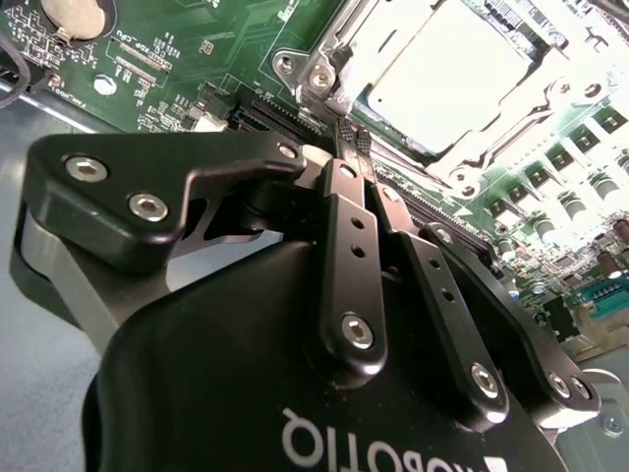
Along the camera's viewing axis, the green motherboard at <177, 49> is 5.4 inches out.
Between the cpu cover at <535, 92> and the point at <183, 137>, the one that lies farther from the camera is the cpu cover at <535, 92>.
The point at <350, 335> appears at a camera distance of 2.7 inches.
